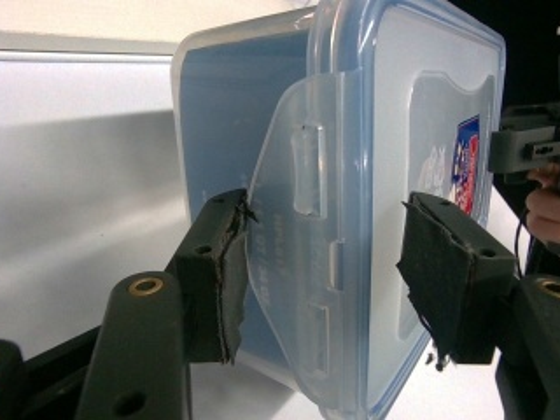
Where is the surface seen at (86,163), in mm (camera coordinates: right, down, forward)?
(-79, -19, 157)

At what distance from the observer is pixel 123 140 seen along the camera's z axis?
17.4 cm

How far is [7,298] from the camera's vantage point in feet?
0.384

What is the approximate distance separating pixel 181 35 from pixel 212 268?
0.623ft

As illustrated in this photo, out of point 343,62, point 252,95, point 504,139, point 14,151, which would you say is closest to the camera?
point 343,62

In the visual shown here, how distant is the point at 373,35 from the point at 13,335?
0.129 meters

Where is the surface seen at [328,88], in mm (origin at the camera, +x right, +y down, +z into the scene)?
(11, -28, 87)

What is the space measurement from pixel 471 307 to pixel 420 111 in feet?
0.264

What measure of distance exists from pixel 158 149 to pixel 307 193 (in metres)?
0.112

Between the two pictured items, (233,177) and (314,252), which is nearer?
(314,252)

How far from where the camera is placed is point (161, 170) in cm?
17.9

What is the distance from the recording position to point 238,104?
0.111m

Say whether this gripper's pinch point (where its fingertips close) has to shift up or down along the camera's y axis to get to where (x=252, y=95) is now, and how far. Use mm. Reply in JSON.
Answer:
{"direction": "up", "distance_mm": 39}

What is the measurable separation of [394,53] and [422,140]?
0.053 m

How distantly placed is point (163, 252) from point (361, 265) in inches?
3.63

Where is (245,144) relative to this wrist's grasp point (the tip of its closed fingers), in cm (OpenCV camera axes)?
(-2.4, -2.6, 0.4)

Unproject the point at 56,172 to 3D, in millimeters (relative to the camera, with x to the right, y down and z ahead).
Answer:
(-86, -15, 148)

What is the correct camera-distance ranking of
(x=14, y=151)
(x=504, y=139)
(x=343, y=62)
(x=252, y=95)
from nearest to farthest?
(x=343, y=62), (x=252, y=95), (x=14, y=151), (x=504, y=139)

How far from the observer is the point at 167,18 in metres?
0.220

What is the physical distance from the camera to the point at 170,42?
0.213m

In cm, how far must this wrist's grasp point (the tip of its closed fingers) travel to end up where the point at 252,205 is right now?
2.3

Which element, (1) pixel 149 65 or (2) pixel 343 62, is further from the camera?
(1) pixel 149 65

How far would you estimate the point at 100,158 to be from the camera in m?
0.162

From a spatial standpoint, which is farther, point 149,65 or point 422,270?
point 149,65

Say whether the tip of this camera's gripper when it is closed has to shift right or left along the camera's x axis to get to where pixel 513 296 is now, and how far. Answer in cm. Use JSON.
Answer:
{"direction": "right", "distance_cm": 2.9}

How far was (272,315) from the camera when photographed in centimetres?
12.3

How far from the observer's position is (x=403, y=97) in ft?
0.362
